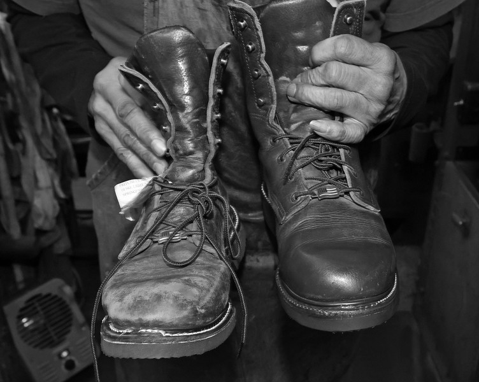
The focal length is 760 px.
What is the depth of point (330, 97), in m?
0.707
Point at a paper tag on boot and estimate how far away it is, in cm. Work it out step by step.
Pixel: (133, 195)
Opposite edges: (122, 214), (143, 177)
Apparent span = √((143 - 122)² + (214 - 177)²) = 43 px
Real span ≈ 4.0 cm
Distance = focal length × real span / apparent span = 760 × 4.0 / 43 = 70.7 cm
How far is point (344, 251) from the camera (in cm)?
66.5
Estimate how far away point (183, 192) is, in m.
0.704
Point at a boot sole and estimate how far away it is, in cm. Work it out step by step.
Pixel: (167, 339)
Opposite edges: (102, 346), (232, 330)
Apparent span = √((232 - 102)² + (346 - 330)²) = 131 px
Real span ≈ 10.6 cm
Distance = focal length × real span / apparent span = 760 × 10.6 / 131 = 61.5 cm
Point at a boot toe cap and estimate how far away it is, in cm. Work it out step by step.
Pixel: (167, 295)
Opposite edges: (102, 300), (228, 290)
Apparent span = √((228 - 102)² + (300 - 290)²) = 126 px
Real span ≈ 10.5 cm
Distance = focal length × real span / apparent span = 760 × 10.5 / 126 = 63.3 cm
